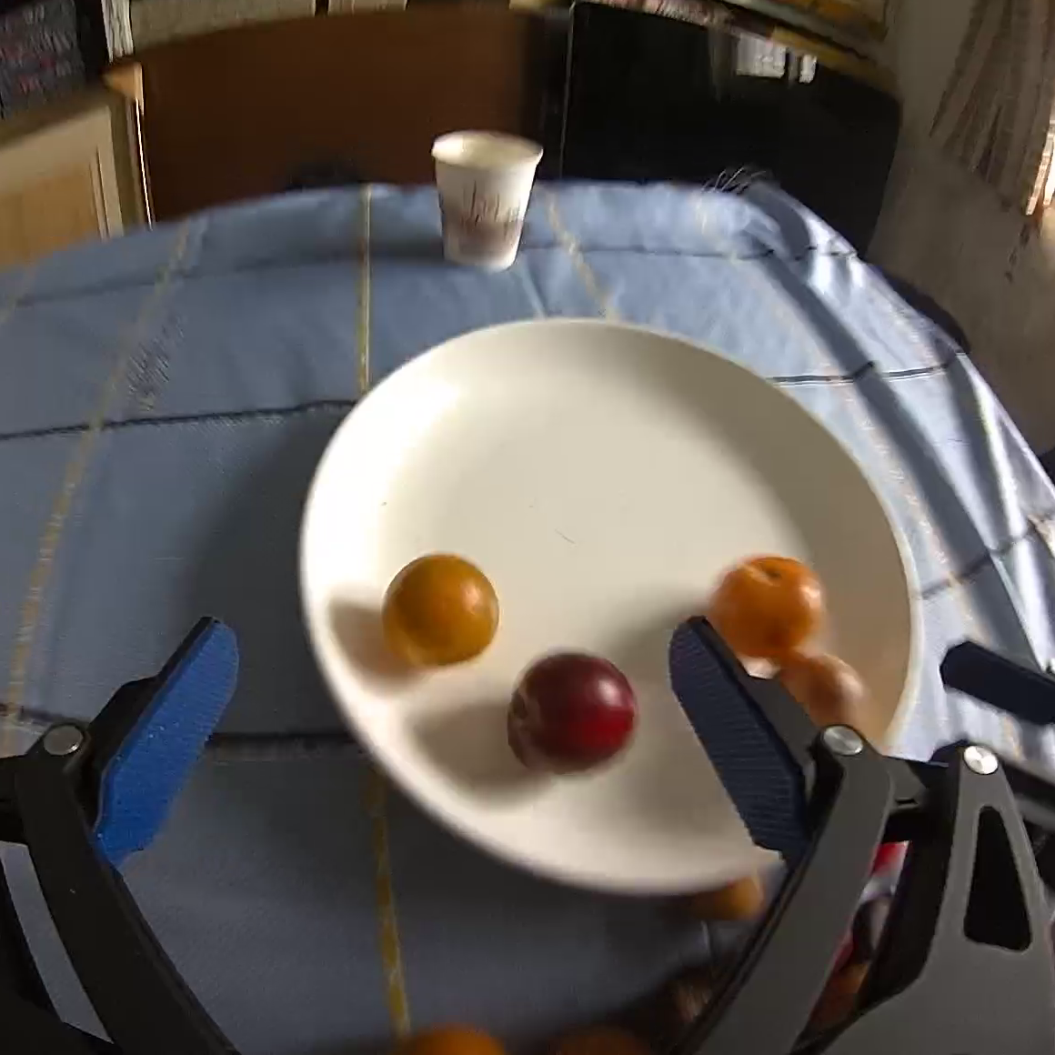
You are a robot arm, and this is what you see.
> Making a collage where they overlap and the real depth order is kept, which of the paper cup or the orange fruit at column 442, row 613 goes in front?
The orange fruit
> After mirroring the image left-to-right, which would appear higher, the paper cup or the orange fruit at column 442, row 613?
The paper cup
